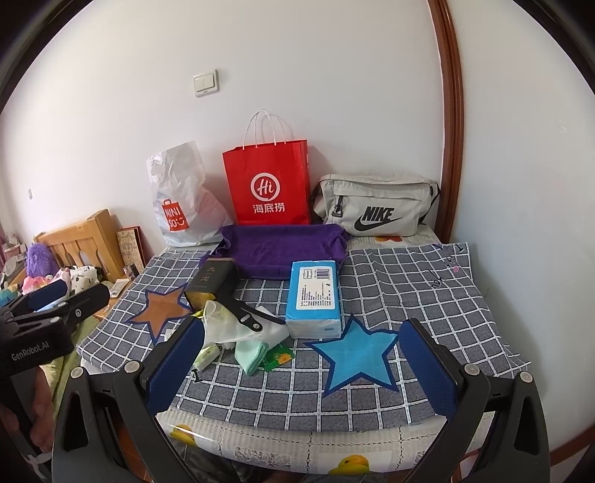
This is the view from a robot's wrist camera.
**Say how far the point at <273, 160> is from the point at <406, 344>. Answer in centimetres.**
roughly 58.5 cm

**The point at <358, 332> and the point at <273, 160>: which of them is farther from the lens?**
the point at <273, 160>

**For this image, determine the depth of the point at <346, 388>. Answer in centimetres.**
roughly 29.1 cm

**I wonder if the point at <248, 129> is further away from the camera than the point at <406, 344>. (yes/no)**
yes

